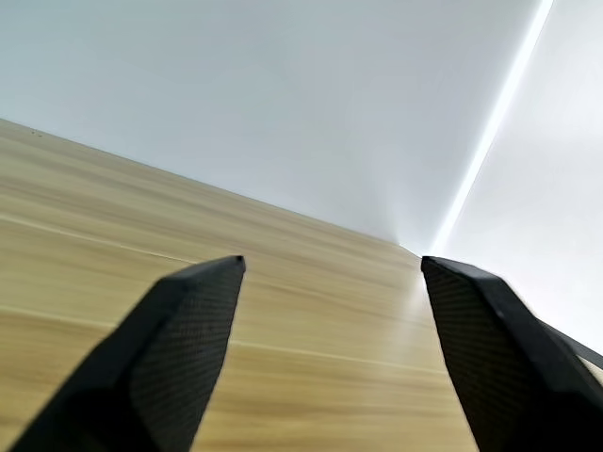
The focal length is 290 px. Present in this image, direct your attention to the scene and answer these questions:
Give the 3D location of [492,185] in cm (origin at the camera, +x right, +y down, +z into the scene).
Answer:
(45.6, -13.9, 70.1)

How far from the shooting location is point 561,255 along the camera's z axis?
568mm

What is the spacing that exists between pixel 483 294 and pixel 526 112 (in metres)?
0.823

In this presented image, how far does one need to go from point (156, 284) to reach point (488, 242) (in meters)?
0.782

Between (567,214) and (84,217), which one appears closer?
(84,217)

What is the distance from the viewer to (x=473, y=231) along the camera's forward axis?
28.21 inches

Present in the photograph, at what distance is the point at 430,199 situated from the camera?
2.415 ft

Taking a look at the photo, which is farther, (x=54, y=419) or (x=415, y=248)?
(x=415, y=248)

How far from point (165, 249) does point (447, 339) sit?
295mm

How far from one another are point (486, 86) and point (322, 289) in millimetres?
666

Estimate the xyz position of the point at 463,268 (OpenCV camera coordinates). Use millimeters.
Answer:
(43, 7, 78)

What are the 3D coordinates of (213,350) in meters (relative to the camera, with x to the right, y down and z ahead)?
(-0.026, 0.030, 0.079)

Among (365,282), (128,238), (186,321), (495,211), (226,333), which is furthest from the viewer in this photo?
(495,211)

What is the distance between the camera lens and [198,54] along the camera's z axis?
50.5cm

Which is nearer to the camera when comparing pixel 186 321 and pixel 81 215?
pixel 186 321

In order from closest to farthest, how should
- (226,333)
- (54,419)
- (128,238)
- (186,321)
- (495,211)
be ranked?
(54,419), (186,321), (226,333), (128,238), (495,211)

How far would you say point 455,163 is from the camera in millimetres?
718

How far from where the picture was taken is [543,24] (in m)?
0.644

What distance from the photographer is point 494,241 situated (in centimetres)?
68.1

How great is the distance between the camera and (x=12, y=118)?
474mm

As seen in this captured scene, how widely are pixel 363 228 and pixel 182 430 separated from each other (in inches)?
27.13

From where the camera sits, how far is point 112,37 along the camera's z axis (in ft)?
1.538

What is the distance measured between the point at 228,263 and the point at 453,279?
0.064 metres
